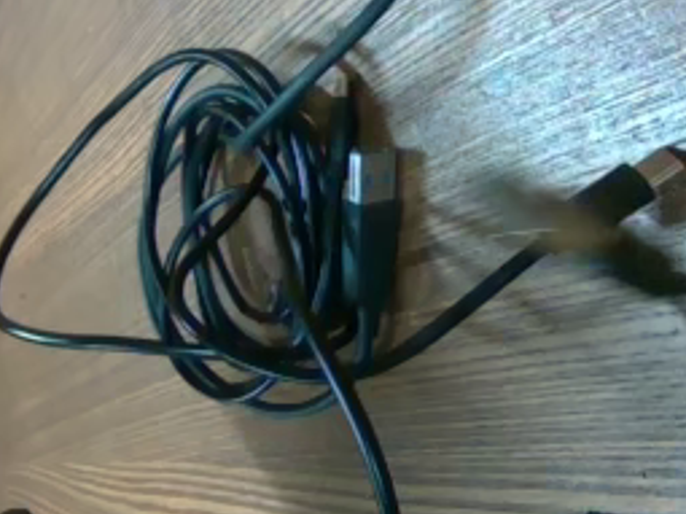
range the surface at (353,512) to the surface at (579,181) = 13.4 cm
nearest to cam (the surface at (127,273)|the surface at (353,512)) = The surface at (353,512)
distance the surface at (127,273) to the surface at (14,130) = 15.7 cm
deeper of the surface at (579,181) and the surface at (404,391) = The surface at (404,391)
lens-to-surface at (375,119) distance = 22.5 cm
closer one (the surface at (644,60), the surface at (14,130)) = The surface at (644,60)
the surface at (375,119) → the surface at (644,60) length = 8.0 cm
